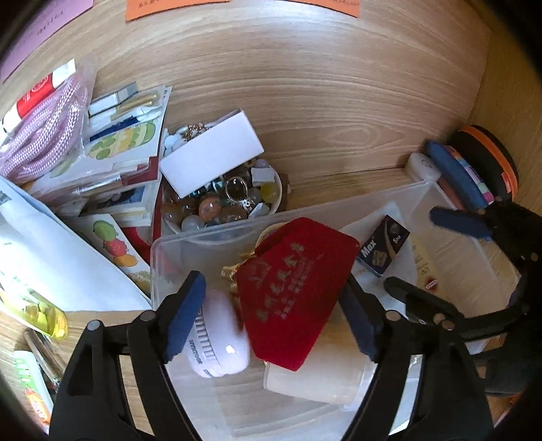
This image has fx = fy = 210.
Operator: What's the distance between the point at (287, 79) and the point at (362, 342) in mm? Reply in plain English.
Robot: roughly 207 mm
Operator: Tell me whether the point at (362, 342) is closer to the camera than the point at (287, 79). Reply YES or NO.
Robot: YES.
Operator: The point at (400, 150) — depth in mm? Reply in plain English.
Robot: 274 mm.
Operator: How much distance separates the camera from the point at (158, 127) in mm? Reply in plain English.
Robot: Looks like 96 mm.
